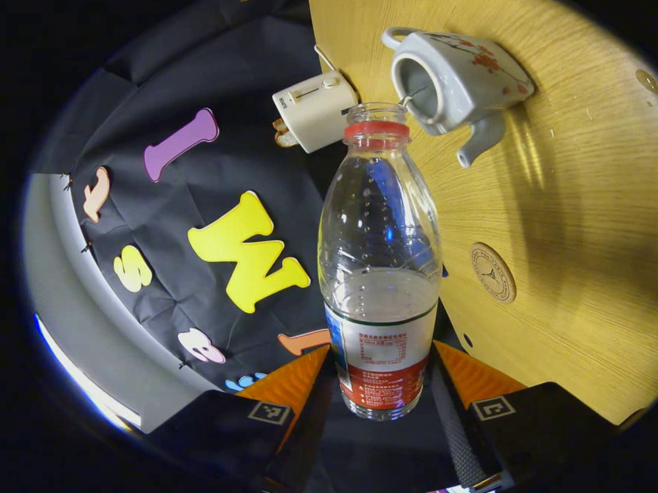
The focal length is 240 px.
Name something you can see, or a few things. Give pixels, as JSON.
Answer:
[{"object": "open grey ceramic teapot", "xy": [455, 81]}, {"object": "clear plastic water bottle", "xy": [379, 265]}]

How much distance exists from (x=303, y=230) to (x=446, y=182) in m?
0.42

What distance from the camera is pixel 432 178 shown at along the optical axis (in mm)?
301

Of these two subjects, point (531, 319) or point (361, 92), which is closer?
point (531, 319)

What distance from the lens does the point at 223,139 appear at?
1.989 ft

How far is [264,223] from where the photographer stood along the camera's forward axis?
2.086 feet

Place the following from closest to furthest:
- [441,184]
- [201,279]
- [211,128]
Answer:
[441,184] < [211,128] < [201,279]

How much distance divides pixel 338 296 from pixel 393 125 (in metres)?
0.09

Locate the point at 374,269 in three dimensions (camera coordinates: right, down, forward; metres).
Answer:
(0.019, 0.011, 0.096)

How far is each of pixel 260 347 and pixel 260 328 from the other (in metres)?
0.11

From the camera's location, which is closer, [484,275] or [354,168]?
[354,168]

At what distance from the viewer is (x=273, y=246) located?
646mm

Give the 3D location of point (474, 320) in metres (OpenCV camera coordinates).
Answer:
(0.318, 0.194, 0.432)

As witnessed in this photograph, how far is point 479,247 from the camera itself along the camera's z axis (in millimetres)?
261

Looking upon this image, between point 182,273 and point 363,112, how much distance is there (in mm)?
854

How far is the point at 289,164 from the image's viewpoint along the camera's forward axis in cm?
60.1

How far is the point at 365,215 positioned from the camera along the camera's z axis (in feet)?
0.31

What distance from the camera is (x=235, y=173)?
622mm
